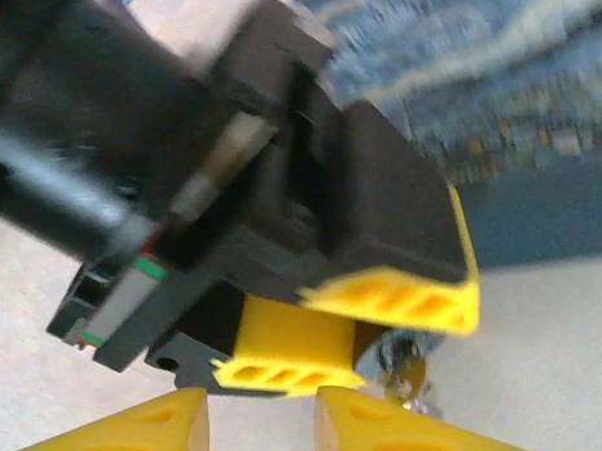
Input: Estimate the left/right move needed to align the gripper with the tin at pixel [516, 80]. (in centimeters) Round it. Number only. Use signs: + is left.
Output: -9
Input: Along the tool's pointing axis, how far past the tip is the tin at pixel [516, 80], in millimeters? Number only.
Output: 106
